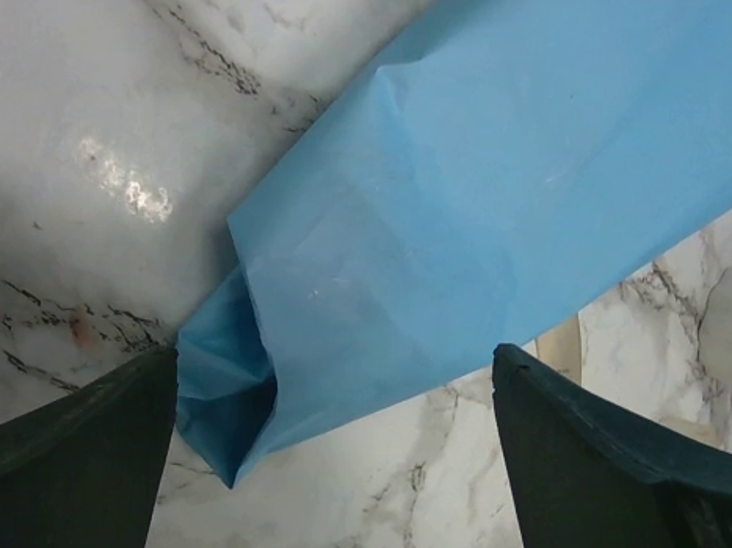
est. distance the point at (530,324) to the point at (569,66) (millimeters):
86
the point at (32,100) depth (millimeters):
141
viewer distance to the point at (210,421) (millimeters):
178
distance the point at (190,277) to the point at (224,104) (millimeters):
50
